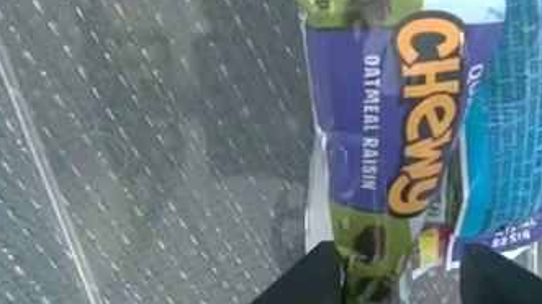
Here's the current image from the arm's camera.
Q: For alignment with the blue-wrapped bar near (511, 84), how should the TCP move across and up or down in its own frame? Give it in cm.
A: right by 2.1, up by 3.8
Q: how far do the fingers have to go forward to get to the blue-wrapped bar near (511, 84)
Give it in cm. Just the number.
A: 0.6
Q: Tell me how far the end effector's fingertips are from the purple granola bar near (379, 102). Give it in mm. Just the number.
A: 39
